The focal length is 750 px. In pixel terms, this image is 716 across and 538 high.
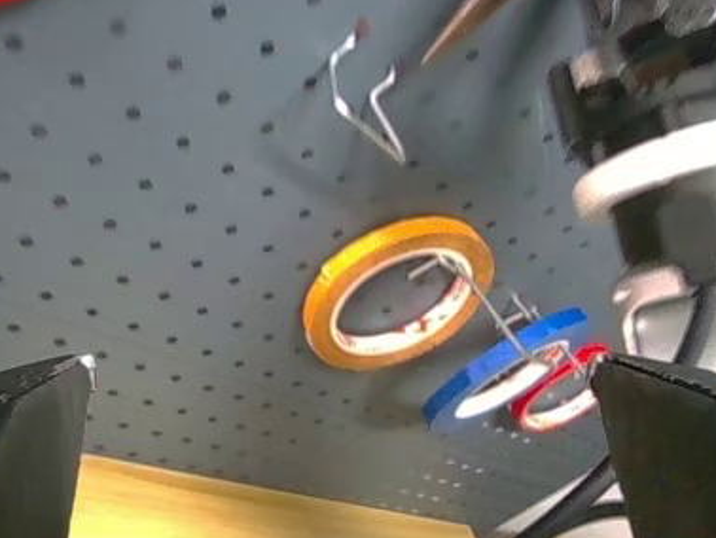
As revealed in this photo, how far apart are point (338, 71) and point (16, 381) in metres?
0.23

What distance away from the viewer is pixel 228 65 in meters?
0.27

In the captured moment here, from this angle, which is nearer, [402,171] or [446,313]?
[402,171]

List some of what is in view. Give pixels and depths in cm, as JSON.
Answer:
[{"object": "bare hook", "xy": [347, 103], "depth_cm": 30.0}]

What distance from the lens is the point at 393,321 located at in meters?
0.41

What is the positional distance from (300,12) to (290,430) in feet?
0.90

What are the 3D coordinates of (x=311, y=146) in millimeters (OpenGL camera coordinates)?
(-20, 50, -310)

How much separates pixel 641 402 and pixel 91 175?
23.4cm

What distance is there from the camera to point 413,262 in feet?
1.26

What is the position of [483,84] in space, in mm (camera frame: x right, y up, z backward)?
(51, 76, -318)

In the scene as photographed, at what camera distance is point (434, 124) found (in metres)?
0.33

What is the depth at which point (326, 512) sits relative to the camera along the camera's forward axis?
531 mm

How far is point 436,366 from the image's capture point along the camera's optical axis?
0.46 metres

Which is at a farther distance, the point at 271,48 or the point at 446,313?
the point at 446,313

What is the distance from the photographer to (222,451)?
450 mm

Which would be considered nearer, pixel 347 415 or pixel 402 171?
pixel 402 171

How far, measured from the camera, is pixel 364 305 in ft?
1.30

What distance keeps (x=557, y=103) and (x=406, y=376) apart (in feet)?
0.85
